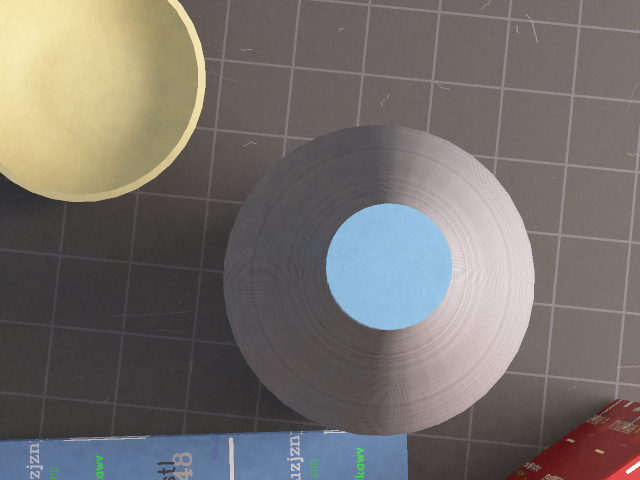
Could you figure out which of the bottle near (x=378, y=280) and the spot at (x=13, y=180) is farther away?
[A] the bottle near (x=378, y=280)
[B] the spot at (x=13, y=180)
=> B
Could you figure out which of the bowl near (x=95, y=93) and the spot at (x=526, y=303) is farther away?
[A] the spot at (x=526, y=303)
[B] the bowl near (x=95, y=93)
=> B
Next, the distance between the bowl near (x=95, y=93) and the bottle near (x=378, y=280).
[A] 967 mm
[B] 338 mm
[C] 681 mm
[D] 479 mm
=> B
Could you tell me how far apart the spot at (x=106, y=56) and the spot at (x=193, y=291) really are?
[A] 104 mm
[B] 32 mm
[C] 57 mm
[D] 17 mm
=> A
How far is the spot at (x=279, y=139) from me, looking through this camera?
[A] 1223 mm
[B] 434 mm
[C] 728 mm
[D] 2054 mm
=> C
Between the spot at (x=526, y=303) and the spot at (x=13, y=180), how far is it?
[A] 282 mm
[B] 579 mm
[C] 2447 mm
[D] 1191 mm
=> A
